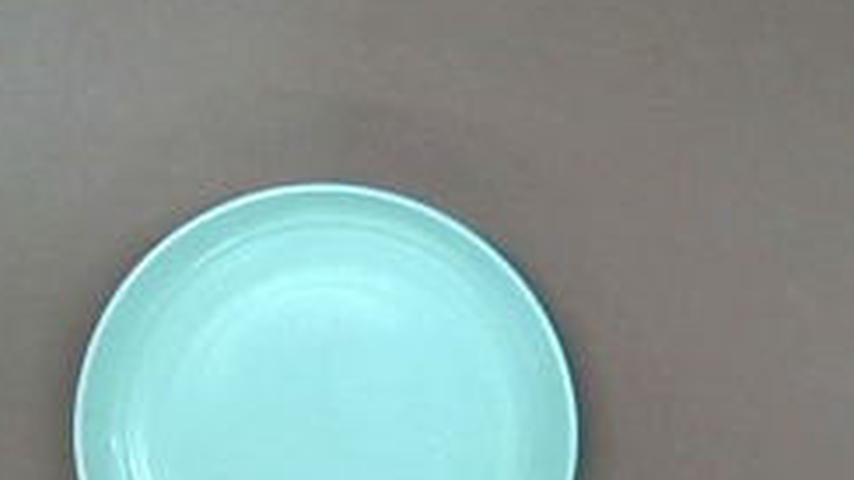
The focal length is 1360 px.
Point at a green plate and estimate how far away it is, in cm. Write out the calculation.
Location: (323, 429)
Edges: (75, 434), (575, 434)
Size in pixels = 575 − 75 = 500 px
Actual size ≈ 19.9 cm
Depth = focal length × actual size ÷ size in pixels = 1360 × 19.9 ÷ 500 = 54.1 cm
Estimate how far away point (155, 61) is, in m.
0.546
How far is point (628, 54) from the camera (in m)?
0.541
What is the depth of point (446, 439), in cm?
55.2
